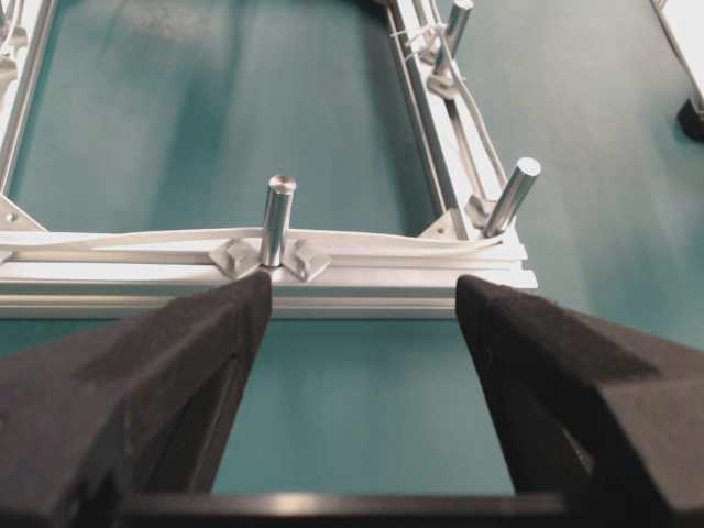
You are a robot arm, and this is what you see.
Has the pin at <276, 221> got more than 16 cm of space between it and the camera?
Yes.
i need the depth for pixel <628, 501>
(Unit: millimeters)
Approx. 83 mm.
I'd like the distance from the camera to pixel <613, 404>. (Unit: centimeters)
Approx. 8.8 cm.
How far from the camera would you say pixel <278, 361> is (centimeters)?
Approx. 34.3 cm.
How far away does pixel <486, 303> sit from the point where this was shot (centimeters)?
Approx. 14.2 cm.
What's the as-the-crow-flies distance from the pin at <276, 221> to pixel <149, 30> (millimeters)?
Approx. 249 mm.
